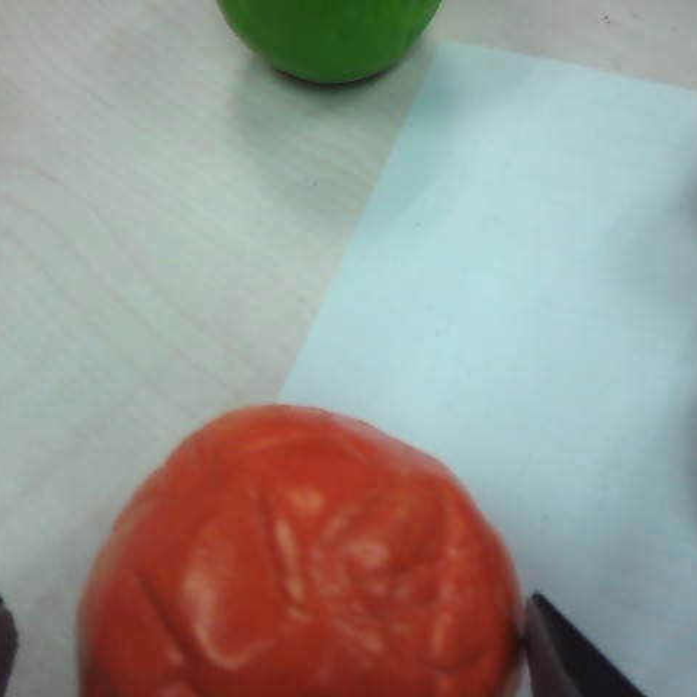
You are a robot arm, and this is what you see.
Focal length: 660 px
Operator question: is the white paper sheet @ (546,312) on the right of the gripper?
Yes
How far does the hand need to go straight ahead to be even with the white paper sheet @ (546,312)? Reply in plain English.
Along the tool axis, the white paper sheet @ (546,312) sits beyond the tool tip by 10.4 cm.
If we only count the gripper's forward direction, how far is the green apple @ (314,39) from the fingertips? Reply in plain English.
The forward offset of the green apple @ (314,39) from the gripper's fingertips along the tool axis is 15.9 cm.
